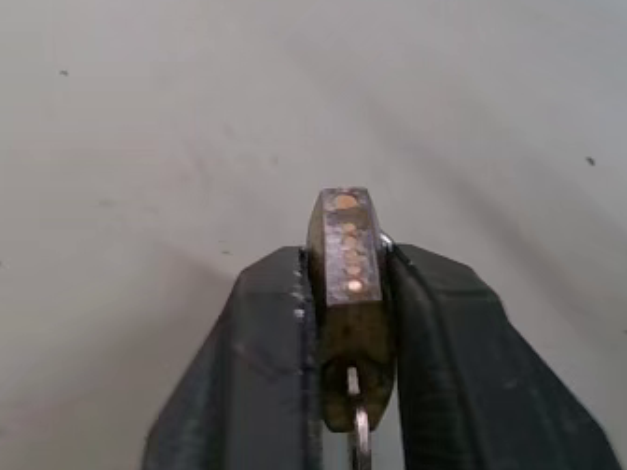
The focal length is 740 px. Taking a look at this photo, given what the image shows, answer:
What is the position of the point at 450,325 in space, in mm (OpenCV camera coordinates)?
(14, 9, 77)

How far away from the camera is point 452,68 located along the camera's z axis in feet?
0.661

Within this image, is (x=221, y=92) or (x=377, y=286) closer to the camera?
(x=377, y=286)

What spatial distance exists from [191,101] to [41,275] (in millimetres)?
48

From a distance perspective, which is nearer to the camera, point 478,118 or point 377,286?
point 377,286

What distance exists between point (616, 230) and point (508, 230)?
55mm

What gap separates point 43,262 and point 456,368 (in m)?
0.051

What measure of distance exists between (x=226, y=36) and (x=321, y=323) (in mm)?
72

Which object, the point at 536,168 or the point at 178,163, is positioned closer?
the point at 178,163

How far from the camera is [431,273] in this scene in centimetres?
8.9

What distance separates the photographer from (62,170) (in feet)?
0.326

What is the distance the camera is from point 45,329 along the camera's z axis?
84 mm

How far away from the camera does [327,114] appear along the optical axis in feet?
0.485

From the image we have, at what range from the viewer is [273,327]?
76mm

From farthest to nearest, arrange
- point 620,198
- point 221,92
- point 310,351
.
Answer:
point 620,198
point 221,92
point 310,351

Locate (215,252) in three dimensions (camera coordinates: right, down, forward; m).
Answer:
(-0.014, 0.003, 0.106)

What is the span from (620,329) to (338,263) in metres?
0.101

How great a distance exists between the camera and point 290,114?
0.140 meters

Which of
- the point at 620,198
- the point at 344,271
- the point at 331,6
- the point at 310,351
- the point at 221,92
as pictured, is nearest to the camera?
the point at 310,351

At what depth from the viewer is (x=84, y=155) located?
103 millimetres

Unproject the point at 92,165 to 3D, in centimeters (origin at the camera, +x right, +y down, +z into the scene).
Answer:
(-3.1, -1.0, 10.3)

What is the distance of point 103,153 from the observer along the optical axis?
0.106 metres

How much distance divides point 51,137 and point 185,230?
0.023 meters
